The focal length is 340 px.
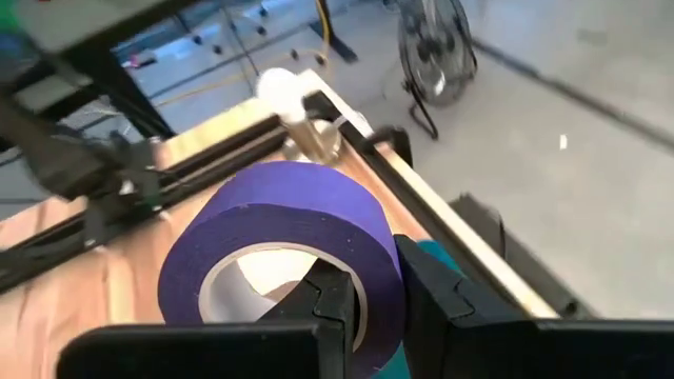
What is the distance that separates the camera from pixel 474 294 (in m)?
0.07

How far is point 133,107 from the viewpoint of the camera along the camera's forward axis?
2.857 ft

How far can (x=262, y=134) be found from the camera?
600 millimetres

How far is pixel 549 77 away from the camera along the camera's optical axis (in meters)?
1.80

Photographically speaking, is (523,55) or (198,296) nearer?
(198,296)

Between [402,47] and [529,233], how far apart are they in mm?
939

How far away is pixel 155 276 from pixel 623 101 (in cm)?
201.4

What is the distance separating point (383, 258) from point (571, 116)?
1.90 meters

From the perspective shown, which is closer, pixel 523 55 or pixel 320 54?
pixel 523 55

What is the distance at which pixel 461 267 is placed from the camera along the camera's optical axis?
1.215 ft

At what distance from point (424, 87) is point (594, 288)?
1.02 metres

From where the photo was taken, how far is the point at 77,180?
0.44 m

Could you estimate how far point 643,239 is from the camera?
1.18 meters

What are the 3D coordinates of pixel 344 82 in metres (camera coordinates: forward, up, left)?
(2.171, 0.683, -0.011)

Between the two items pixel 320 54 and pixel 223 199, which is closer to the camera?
pixel 223 199

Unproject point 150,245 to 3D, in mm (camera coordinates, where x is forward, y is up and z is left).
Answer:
(509, -85, 291)

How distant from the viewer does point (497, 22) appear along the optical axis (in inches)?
88.57

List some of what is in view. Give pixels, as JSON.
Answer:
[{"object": "purple tape", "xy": [284, 253]}]
